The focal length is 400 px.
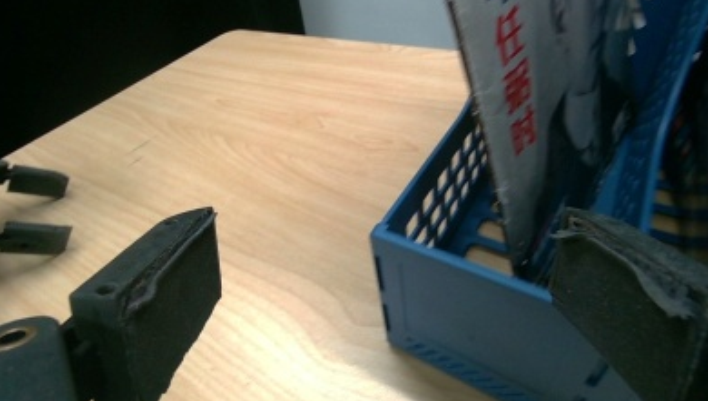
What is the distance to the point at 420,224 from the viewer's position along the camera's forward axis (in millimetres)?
192

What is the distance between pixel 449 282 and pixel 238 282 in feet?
0.521

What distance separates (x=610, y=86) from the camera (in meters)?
0.252

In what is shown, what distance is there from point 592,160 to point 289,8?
4.932ft

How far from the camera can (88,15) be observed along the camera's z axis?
1234 millimetres

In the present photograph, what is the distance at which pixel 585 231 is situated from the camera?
81 millimetres

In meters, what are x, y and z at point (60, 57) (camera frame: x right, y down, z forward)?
(-0.909, -0.445, 1.201)

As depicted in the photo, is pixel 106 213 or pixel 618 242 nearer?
pixel 618 242

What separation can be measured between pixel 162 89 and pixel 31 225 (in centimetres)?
27.0

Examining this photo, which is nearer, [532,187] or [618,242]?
[618,242]

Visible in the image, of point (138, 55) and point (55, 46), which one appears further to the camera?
point (138, 55)

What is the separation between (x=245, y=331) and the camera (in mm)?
228

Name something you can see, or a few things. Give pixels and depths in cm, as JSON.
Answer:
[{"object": "rack", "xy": [458, 316], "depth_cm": 15.3}, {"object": "cover", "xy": [547, 98], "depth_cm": 17.0}]

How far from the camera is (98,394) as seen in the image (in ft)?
0.203

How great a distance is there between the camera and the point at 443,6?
4.699 feet

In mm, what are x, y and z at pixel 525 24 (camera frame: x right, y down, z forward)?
(63, -65, 145)

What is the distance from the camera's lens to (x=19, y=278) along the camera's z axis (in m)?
0.287

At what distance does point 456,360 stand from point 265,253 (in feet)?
0.477
